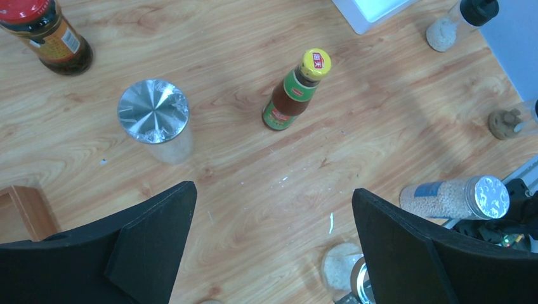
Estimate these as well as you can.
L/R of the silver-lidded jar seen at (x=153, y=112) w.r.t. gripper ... left
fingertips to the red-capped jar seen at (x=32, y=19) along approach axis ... 21.5 centimetres
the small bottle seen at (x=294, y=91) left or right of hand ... right
